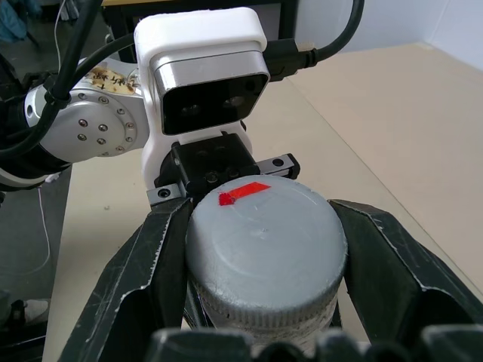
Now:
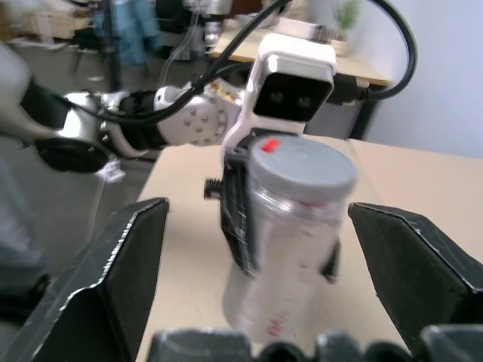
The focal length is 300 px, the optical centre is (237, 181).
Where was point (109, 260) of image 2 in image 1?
on the gripper
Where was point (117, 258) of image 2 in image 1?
on the gripper
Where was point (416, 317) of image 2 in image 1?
on the gripper
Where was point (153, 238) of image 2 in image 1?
on the gripper
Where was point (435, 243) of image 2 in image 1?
on the gripper
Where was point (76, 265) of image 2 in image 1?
on the gripper
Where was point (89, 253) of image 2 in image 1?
on the gripper
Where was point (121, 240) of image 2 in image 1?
on the gripper
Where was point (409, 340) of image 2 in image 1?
on the gripper
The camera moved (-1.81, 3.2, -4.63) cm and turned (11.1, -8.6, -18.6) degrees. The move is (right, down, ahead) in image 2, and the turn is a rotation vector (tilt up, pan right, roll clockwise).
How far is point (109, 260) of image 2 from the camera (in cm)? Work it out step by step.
Match in image 1: it moves with the camera, so can't triangulate
Depth ≈ 6.1 cm
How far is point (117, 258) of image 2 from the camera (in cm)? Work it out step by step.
Match in image 1: it moves with the camera, so can't triangulate
Depth ≈ 6.2 cm
